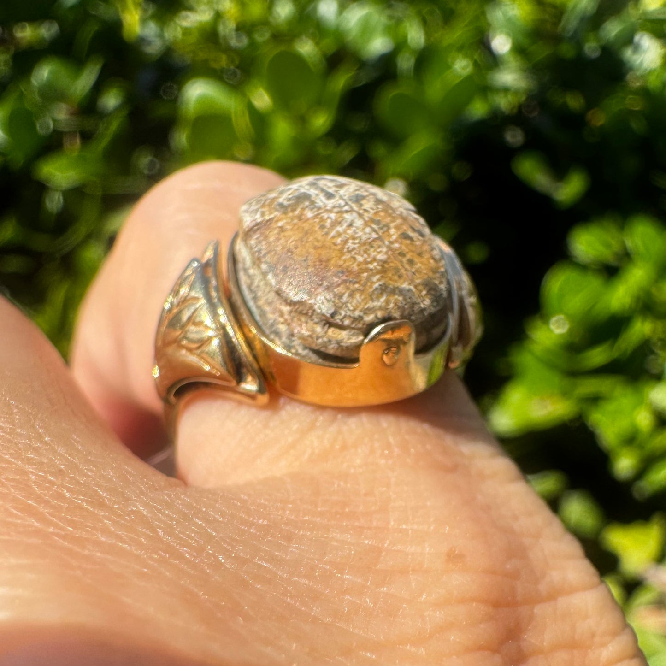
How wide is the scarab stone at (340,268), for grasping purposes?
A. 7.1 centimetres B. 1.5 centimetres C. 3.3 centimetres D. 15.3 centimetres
B. 1.5 centimetres
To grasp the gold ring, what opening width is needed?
2.2 centimetres.
